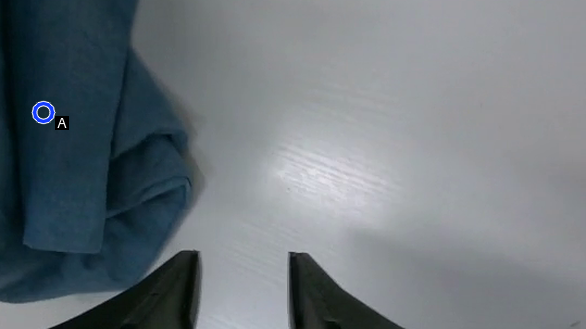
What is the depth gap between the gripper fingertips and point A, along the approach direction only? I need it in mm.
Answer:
173
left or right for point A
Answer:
left
